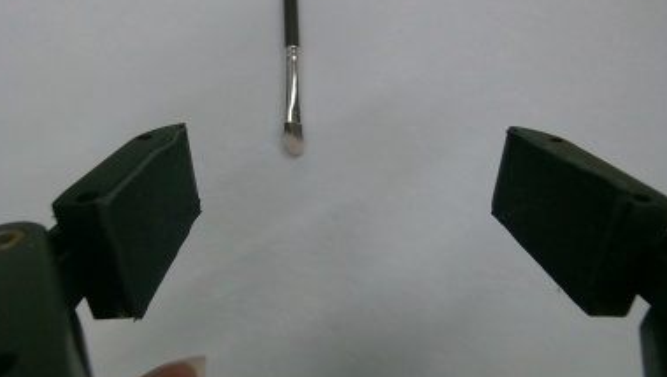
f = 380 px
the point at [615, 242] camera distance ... 7.0 cm
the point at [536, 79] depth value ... 19.2 cm
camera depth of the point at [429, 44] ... 19.3 cm
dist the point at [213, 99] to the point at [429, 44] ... 11.1 cm
